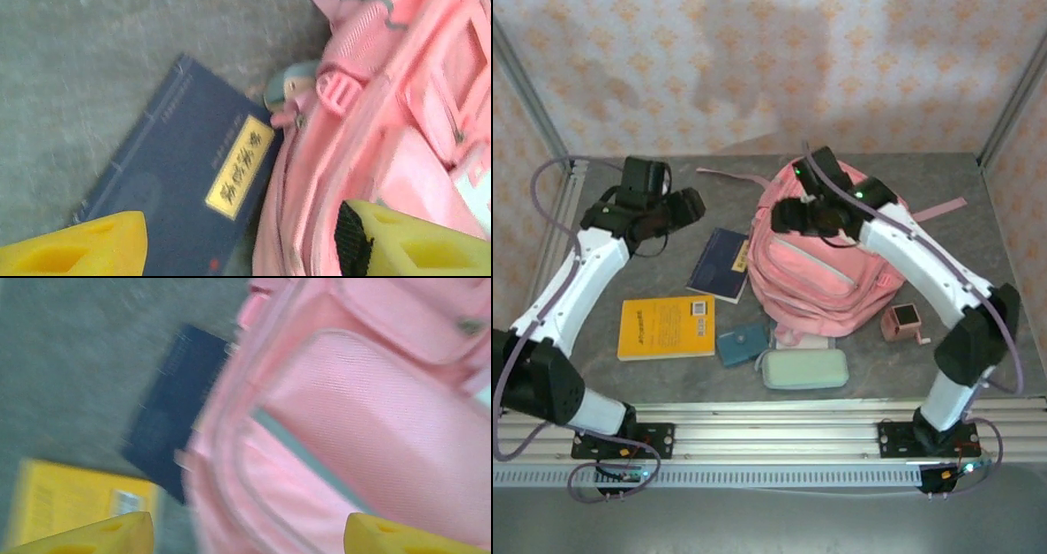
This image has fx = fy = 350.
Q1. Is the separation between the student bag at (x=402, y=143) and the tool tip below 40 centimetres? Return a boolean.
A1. True

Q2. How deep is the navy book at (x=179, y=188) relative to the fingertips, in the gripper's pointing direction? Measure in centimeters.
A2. Approx. 16.2 centimetres

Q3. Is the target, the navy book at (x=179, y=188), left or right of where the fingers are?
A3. Left

